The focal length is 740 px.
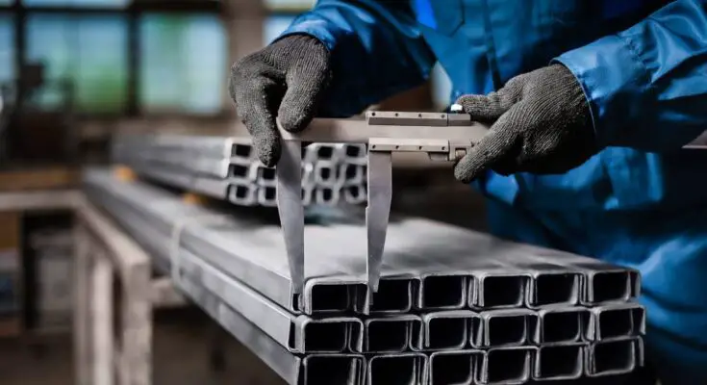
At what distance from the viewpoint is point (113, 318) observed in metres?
1.97

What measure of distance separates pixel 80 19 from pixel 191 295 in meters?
4.27

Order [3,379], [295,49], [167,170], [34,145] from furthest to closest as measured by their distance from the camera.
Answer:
[34,145], [3,379], [167,170], [295,49]

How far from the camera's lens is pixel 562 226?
45.8 inches

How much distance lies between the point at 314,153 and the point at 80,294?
1.70m

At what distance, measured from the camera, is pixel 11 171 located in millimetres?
3443

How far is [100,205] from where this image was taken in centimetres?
246

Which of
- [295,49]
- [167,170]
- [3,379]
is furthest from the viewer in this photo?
[3,379]

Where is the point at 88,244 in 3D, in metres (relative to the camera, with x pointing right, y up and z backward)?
(-0.89, -0.18, -2.50)

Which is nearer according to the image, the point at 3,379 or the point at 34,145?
the point at 3,379

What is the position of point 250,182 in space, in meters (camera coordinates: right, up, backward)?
(-0.17, 0.02, -1.23)

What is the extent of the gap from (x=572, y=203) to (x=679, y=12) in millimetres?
337

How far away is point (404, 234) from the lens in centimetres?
120

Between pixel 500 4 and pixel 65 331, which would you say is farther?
pixel 65 331

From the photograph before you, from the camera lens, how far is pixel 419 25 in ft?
4.15

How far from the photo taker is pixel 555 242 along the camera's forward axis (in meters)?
1.21

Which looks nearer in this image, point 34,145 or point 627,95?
point 627,95

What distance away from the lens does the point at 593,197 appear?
1084 mm

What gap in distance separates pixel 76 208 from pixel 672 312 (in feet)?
8.45

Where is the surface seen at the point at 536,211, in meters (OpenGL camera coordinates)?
(0.29, -0.03, -1.19)

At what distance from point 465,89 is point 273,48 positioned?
0.38 metres

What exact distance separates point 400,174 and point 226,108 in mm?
2044

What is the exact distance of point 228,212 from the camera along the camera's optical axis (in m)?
1.49
